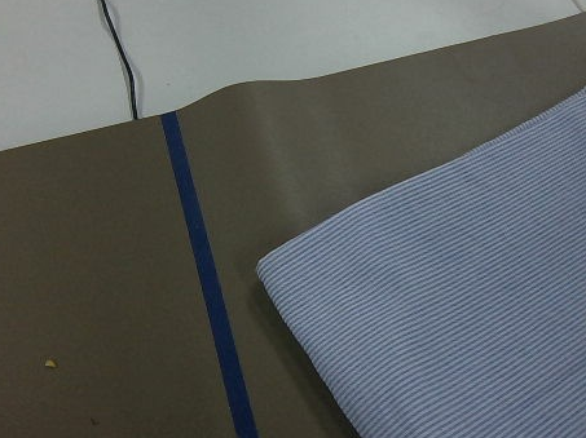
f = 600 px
Compare the depth of pixel (x=461, y=94) and pixel (x=437, y=278). Which is farther? Return JSON.
Answer: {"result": "pixel (x=461, y=94)"}
how far away is pixel (x=318, y=96) from pixel (x=105, y=370)
In cm, please. Return JSON.
Answer: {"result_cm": 21.3}
Distance between pixel (x=215, y=128) and pixel (x=437, y=278) please
In cm, please. Return JSON.
Answer: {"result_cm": 16.9}
